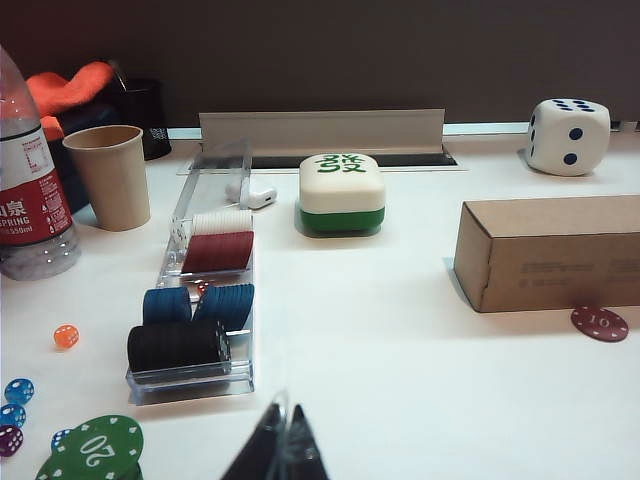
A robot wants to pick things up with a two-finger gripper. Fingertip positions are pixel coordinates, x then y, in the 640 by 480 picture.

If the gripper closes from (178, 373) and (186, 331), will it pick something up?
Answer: No

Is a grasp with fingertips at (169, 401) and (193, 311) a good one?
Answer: Yes

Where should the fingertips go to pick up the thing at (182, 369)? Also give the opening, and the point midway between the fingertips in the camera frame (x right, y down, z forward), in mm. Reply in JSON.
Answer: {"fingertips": [[122, 360], [259, 347]], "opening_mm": 89, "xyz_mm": [-91, 75, 304]}

